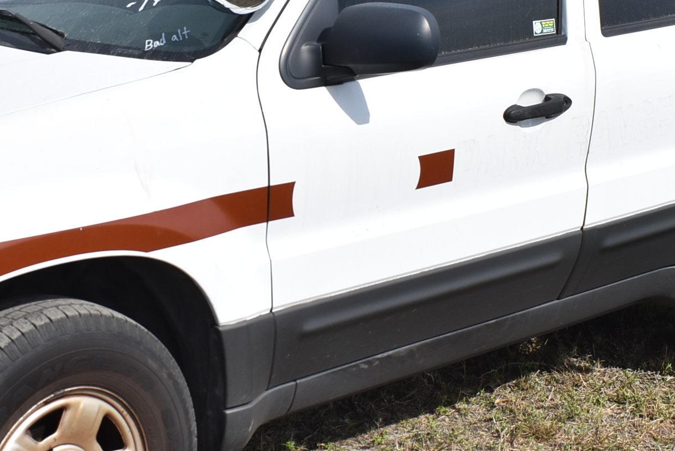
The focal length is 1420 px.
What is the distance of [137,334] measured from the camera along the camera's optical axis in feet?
9.92

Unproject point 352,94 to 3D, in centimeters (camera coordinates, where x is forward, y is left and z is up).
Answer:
(340, -3, 31)

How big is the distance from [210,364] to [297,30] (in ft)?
2.65

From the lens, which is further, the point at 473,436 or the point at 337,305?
the point at 473,436

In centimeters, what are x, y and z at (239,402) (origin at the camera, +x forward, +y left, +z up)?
(336, 23, -42)

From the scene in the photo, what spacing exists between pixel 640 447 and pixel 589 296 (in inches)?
19.9

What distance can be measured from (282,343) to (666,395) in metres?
1.83

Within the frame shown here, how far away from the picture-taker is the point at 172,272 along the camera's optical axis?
124 inches

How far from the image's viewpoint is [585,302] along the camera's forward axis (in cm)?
424

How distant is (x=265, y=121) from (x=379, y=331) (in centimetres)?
70

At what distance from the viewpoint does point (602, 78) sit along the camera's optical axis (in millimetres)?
3988

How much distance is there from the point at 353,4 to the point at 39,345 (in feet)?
3.87

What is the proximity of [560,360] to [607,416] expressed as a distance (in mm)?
480

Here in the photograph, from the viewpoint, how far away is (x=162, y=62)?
3250 millimetres

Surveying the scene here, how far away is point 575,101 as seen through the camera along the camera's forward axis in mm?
3926

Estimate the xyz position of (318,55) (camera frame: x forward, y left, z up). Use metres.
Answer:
(3.33, 0.05, 0.40)

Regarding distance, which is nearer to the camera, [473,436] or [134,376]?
[134,376]

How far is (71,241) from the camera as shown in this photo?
2894 millimetres

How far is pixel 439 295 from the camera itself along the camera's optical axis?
375 centimetres

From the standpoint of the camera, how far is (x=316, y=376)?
3.55 meters
